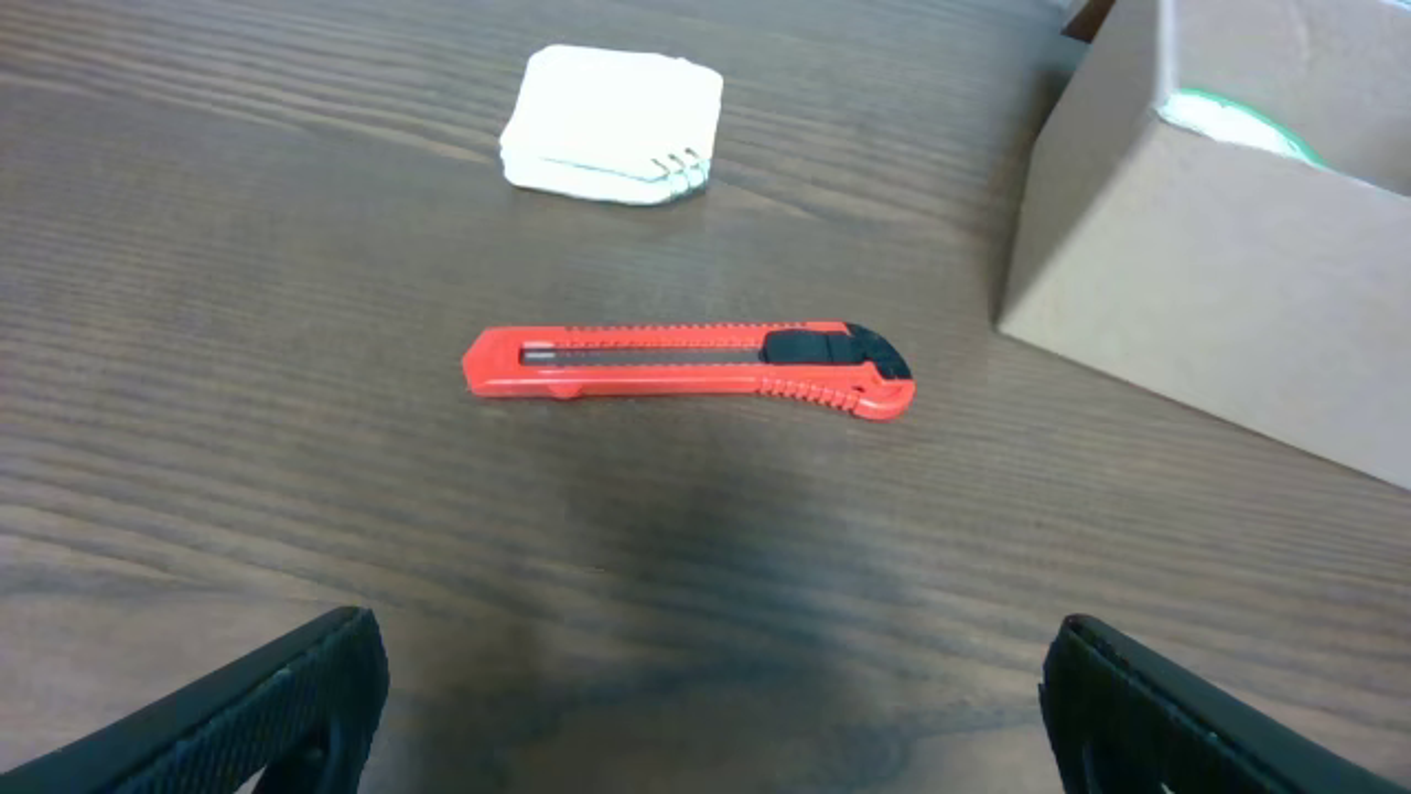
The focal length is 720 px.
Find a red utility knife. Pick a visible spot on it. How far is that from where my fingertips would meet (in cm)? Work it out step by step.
Where the fingertips would meet: at (706, 652), depth ~ 9.5 cm
Red utility knife: at (830, 365), depth ~ 24.0 cm
Ahead = object depth - fingertip depth = 24.0 - 9.5 = 14.5 cm
Right of the fingertips ~ 4.0 cm
Down from the fingertips ~ -4.5 cm
Total distance = sqrt(ahead**2 + right**2 + down**2) = sqrt(14.5**2 + 4.0**2 + (-4.5)**2) = 15.7 cm
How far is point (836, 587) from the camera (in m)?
0.21
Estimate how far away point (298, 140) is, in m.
0.28
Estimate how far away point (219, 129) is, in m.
0.28
